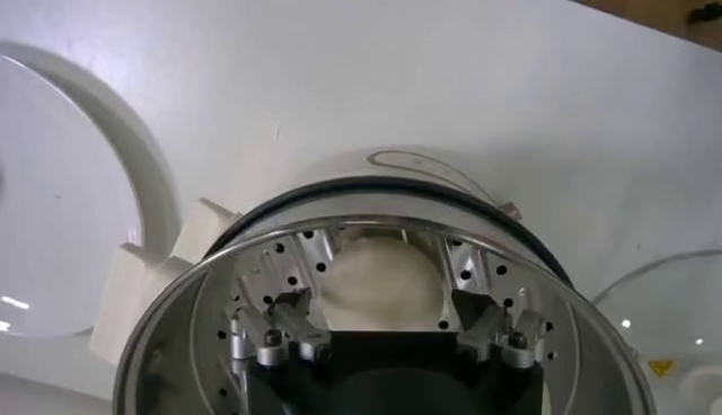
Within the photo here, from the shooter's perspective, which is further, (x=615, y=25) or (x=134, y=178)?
(x=134, y=178)

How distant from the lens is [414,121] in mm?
359

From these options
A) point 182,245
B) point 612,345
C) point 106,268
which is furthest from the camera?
point 106,268

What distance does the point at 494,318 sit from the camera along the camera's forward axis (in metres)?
0.171

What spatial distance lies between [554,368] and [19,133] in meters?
0.519

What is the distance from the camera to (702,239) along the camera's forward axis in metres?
0.384

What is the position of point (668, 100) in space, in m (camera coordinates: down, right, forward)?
(-0.103, 0.282, 0.345)

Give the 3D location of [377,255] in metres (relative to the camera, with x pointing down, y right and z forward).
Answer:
(0.027, 0.008, 0.236)

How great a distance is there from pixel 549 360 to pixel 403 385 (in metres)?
0.176

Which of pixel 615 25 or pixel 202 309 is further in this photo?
pixel 615 25

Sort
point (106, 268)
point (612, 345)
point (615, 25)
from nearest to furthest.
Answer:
point (612, 345) < point (615, 25) < point (106, 268)

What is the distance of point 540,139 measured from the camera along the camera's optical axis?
1.183 feet

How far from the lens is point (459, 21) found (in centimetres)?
33.0

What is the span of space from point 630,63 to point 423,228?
0.296m

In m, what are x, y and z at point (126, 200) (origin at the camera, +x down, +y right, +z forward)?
(-0.012, -0.243, 0.378)

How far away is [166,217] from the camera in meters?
0.400

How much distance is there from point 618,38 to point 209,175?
0.407 meters

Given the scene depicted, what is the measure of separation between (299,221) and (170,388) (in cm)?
17.1

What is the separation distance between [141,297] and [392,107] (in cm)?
25.7

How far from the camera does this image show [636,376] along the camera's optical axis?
0.175m

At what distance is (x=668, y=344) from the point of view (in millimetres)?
420

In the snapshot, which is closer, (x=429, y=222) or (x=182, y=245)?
(x=429, y=222)

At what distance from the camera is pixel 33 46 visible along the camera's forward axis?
0.345 meters
